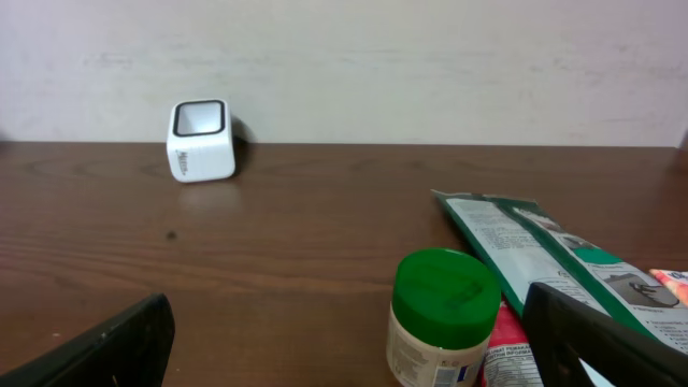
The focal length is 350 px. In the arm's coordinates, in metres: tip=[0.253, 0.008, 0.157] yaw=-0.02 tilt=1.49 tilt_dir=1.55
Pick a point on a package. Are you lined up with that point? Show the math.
Package: pixel (527, 248)
Spot straight below the gripper: below the picture
Gap right in the picture: about 0.160 m
Gap up in the picture: about 0.176 m
Picture right, in the arm's axes = (cos(yaw), sin(yaw)) = (cos(-0.02), sin(-0.02)) = (1.000, -0.020)
Picture up, in the arm's axes = (-sin(yaw), cos(yaw)) = (0.020, 1.000)
Move = gap right * picture right + gap up * picture up = 0.160 * (1.000, -0.020) + 0.176 * (0.020, 1.000) = (0.164, 0.173) m
New position = tip + move = (0.253, 0.008) + (0.164, 0.173) = (0.417, 0.181) m
Length of the move = sqrt(0.164^2 + 0.173^2) = 0.238 m
Lined up (within 0.02 m)? 0.238 >= 0.02, so no
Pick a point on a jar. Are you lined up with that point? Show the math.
Jar: pixel (445, 297)
Spot straight below the gripper: below the picture
Gap right in the picture: about 0.060 m
Gap up in the picture: about 0.085 m
Picture right, in the arm's axes = (cos(yaw), sin(yaw)) = (cos(-0.02), sin(-0.02)) = (1.000, -0.020)
Picture up, in the arm's axes = (-sin(yaw), cos(yaw)) = (0.020, 1.000)
Move = gap right * picture right + gap up * picture up = 0.060 * (1.000, -0.020) + 0.085 * (0.020, 1.000) = (0.062, 0.084) m
New position = tip + move = (0.253, 0.008) + (0.062, 0.084) = (0.315, 0.092) m
Length of the move = sqrt(0.062^2 + 0.084^2) = 0.104 m
Lined up (within 0.02 m)? 0.104 >= 0.02, so no
